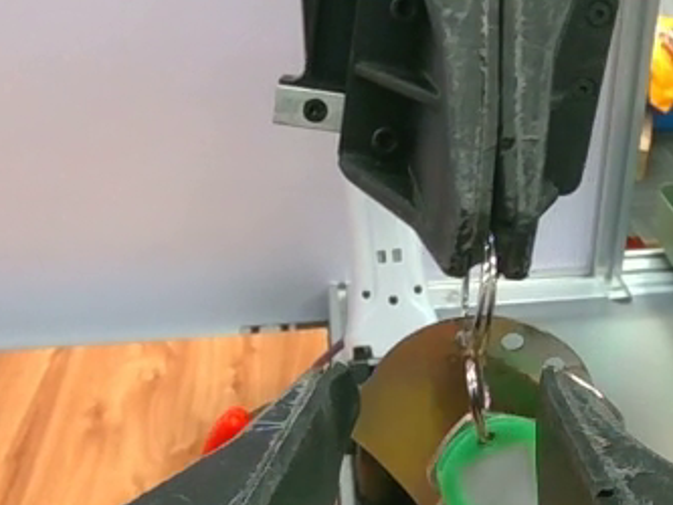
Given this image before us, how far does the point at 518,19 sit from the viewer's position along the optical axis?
158 mm

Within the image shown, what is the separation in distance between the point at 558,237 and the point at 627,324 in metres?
0.118

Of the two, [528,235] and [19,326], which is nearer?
[528,235]

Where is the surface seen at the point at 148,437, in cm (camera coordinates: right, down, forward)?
(-15.4, 15.5, 74.9)

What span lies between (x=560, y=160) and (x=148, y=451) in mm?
594

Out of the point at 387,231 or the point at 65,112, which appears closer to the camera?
the point at 387,231

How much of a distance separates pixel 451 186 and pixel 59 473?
0.648 metres

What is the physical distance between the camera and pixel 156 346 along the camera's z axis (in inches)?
33.76

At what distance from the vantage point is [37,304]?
0.919m

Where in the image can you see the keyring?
(498, 503)

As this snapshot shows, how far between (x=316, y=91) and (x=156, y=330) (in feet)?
2.487

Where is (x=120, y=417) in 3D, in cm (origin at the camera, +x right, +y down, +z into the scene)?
(-18.3, 14.3, 77.5)

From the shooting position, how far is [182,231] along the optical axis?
884mm

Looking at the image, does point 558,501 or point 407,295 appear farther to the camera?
point 407,295

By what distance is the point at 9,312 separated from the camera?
3.029ft

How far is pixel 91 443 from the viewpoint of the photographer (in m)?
0.746

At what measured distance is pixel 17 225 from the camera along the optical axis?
2.869 ft

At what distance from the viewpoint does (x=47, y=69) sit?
2.628 ft
